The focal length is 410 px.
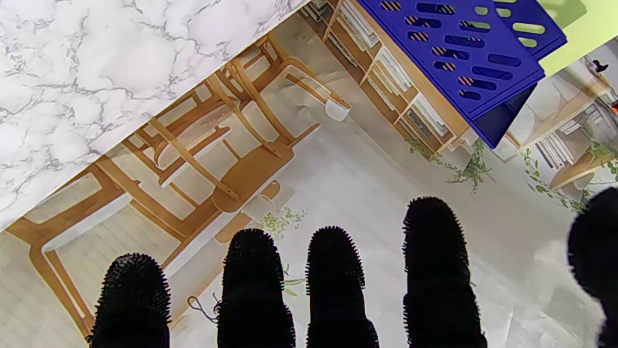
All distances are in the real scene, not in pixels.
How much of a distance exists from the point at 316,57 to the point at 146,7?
1.834 feet

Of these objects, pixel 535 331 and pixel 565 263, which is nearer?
pixel 535 331

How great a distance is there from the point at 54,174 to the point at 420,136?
688 mm

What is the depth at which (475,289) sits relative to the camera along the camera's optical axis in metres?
0.71

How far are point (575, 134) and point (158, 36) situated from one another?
1.04m

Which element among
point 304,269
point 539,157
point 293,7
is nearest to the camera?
point 293,7

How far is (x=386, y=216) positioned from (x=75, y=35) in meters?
0.58

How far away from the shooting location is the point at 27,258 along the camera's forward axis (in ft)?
1.72

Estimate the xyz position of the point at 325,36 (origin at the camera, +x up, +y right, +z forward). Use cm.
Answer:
(28.2, 3.8, 85.4)

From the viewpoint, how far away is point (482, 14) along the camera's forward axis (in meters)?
0.41

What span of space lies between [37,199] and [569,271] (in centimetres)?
94.2

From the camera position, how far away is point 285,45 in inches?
31.68

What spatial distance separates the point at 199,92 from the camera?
712mm

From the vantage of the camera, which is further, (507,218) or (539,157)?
(539,157)

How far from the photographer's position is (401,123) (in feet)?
2.88

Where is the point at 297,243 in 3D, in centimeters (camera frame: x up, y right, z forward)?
(-11.3, -1.7, 66.9)

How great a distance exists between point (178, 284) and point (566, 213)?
878 millimetres

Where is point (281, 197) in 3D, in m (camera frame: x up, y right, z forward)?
(-0.041, -0.045, 0.702)

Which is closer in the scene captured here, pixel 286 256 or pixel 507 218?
pixel 286 256

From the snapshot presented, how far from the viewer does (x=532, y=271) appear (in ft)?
2.57

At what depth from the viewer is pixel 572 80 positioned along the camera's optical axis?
42.90 inches

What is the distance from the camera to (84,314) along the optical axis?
0.53 m

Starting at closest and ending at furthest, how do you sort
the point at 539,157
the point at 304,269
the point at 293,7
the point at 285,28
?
the point at 293,7
the point at 304,269
the point at 285,28
the point at 539,157
